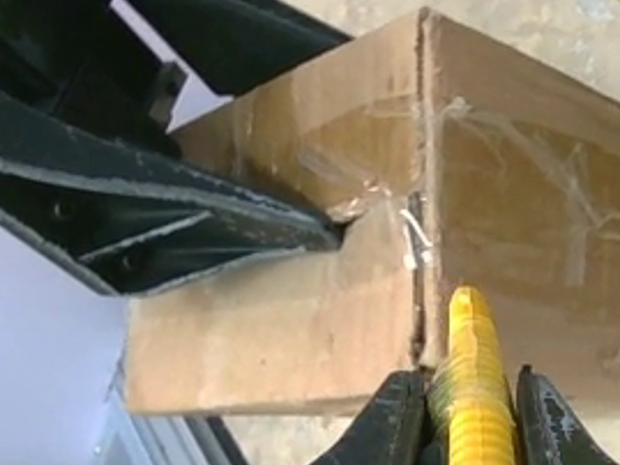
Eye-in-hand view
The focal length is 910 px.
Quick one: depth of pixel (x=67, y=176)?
Its depth is about 25.6 cm.
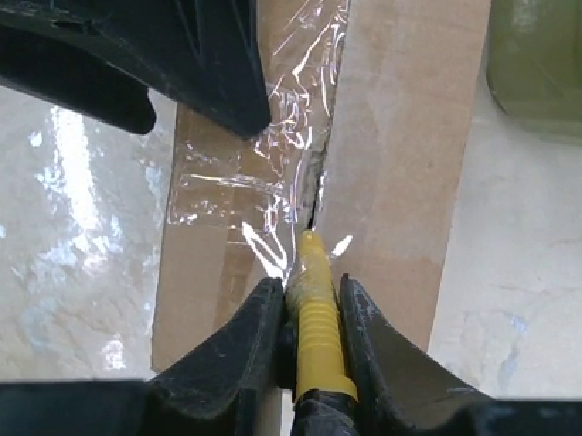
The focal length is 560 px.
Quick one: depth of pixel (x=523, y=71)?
Its depth is about 34.5 cm.
